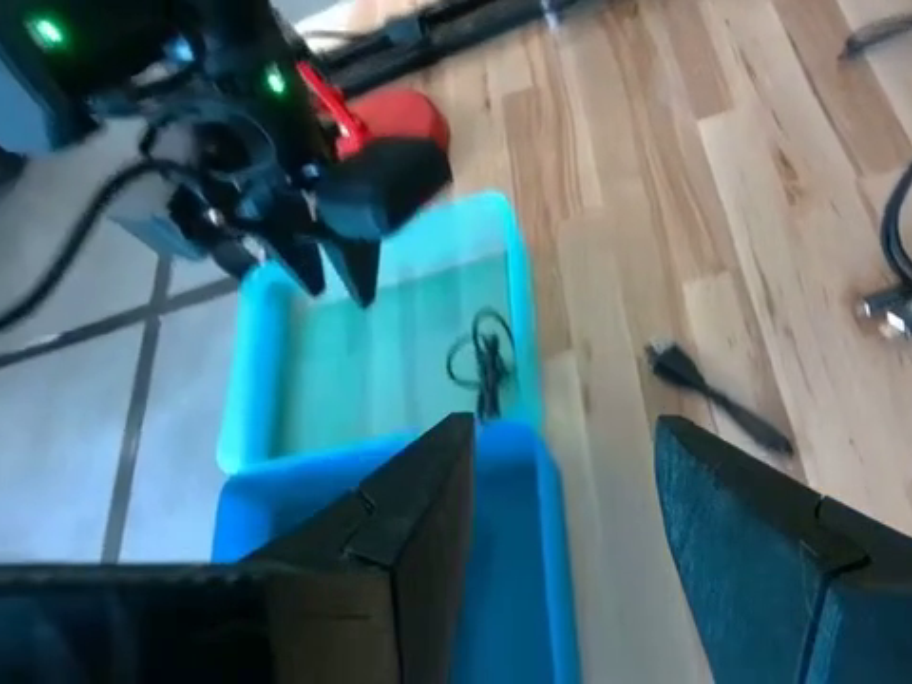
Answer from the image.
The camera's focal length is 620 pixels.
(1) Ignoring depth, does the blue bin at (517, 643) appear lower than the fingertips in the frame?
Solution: Yes.
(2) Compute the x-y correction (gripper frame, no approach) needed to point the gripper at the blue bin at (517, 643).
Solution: Move 0.010 m to the left and 0.265 m down.
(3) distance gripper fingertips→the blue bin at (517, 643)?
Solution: 0.342 m from the fingertips.
